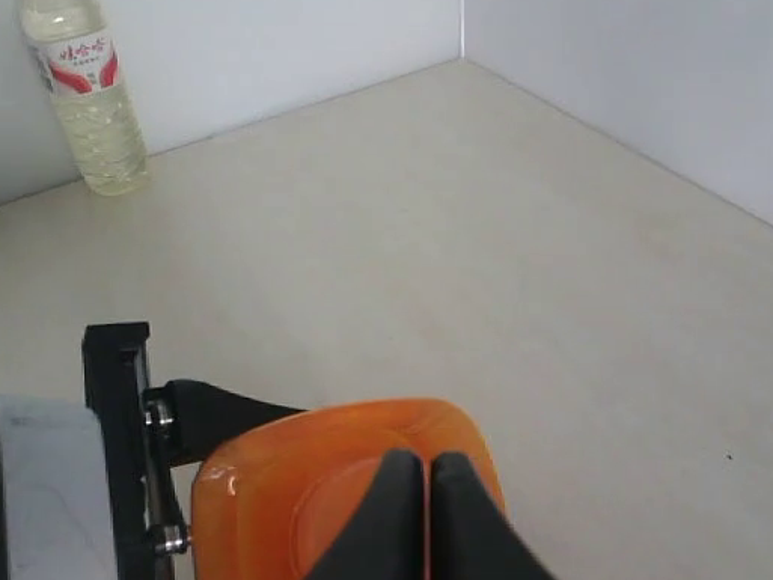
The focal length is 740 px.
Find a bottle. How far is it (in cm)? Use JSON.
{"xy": [62, 21], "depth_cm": 61.2}
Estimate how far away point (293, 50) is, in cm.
80.6
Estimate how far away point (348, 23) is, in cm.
82.7
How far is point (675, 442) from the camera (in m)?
0.495
